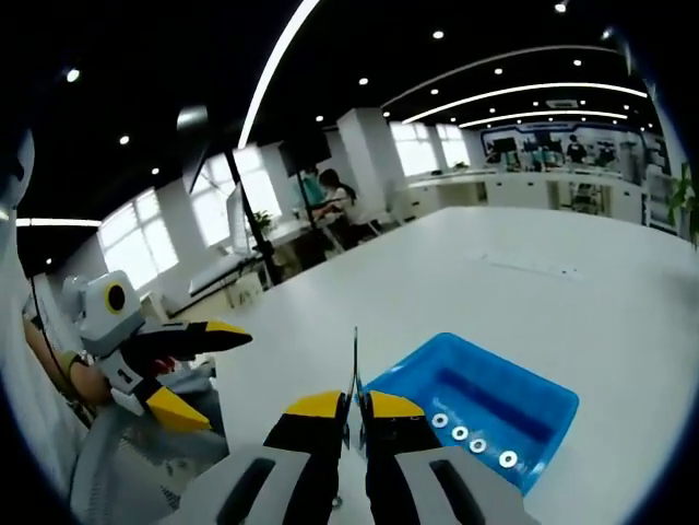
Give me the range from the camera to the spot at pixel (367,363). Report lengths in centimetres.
30 cm

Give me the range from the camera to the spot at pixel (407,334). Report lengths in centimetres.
33 cm

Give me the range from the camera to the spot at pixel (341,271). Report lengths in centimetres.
65 cm

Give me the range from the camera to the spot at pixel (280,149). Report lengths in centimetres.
179 cm

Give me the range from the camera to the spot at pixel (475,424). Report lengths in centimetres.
16 cm

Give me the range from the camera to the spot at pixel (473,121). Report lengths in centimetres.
448 cm

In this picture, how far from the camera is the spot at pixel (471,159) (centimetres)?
508 cm

